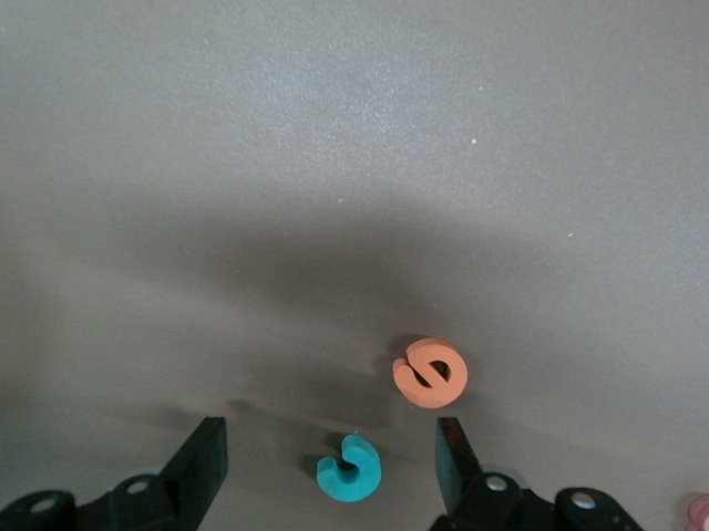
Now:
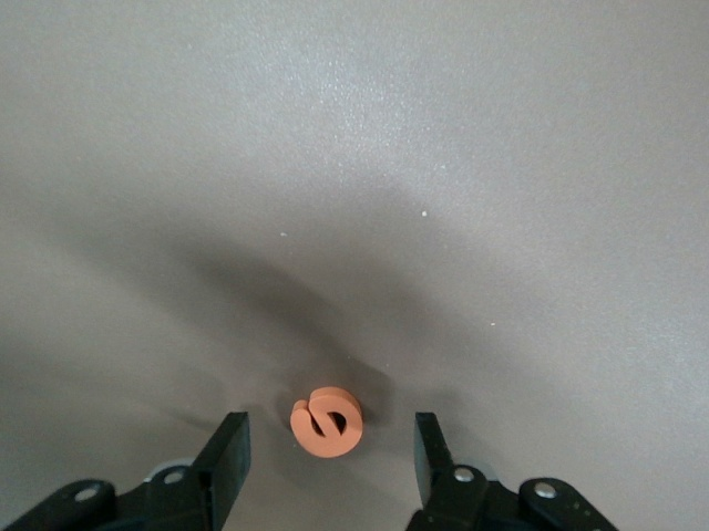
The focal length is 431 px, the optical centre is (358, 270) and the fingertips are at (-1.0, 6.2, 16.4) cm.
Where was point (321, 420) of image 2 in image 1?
[424, 371]
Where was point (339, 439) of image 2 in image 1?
[446, 387]
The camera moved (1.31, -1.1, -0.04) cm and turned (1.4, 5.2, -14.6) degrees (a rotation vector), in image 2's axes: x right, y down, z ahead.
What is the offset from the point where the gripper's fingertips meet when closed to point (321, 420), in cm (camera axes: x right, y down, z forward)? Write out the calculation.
Match in image 1: (424, 371)
Lens distortion: small
Without the rotation = (424, 371) rotated by (-1.4, -5.2, 14.6) degrees = (356, 390)
Disparity in x = 356 − 321 = 35 px
Pixels from centre = 356 − 358 = -2 px
Depth = (focal length × move right − pixels from centre × move ahead) ÷ disparity = (431 × 1.31 − (-2) × (-0.04)) ÷ 35 = (564.61 − 0.08) ÷ 35 = 564.53 ÷ 35 = 16.1 cm
Right of the camera = (x − centre x) × depth ÷ focal length = (321 − 358) × 16.1 ÷ 431 = -1.4 cm
Down from the camera = (y − centre y) × depth ÷ focal length = (420 − 270) × 16.1 ÷ 431 = 5.6 cm
From the fingertips = (right, down, depth) − fingertips = (-1.4, 5.6, 16.1) − (-1.0, 6.2, 16.4) = (-0.4, -0.6, -0.3) cm
Would closing now pinch that exact spot? yes
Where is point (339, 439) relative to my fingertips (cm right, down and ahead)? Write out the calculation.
Match in image 1: (446, 387)
Lens distortion: small
Without the rotation = (446, 387) rotated by (-1.4, -5.2, 14.6) degrees = (373, 410)
Disparity in x = 373 − 339 = 34 px
Pixels from centre = 373 − 358 = 15 px
Depth = (focal length × move right − pixels from centre × move ahead) ÷ disparity = (431 × 1.31 − 15 × (-0.04)) ÷ 34 = (564.61 − (-0.6)) ÷ 34 = 565.21 ÷ 34 = 16.6 cm
Right of the camera = (x − centre x) × depth ÷ focal length = (339 − 358) × 16.6 ÷ 431 = -0.7 cm
Down from the camera = (y − centre y) × depth ÷ focal length = (439 − 270) × 16.6 ÷ 431 = 6.5 cm
From the fingertips = (right, down, depth) − fingertips = (-0.7, 6.5, 16.6) − (-1.0, 6.2, 16.4) = (0.3, 0.3, 0.2) cm
Would closing now pinch that exact spot? yes
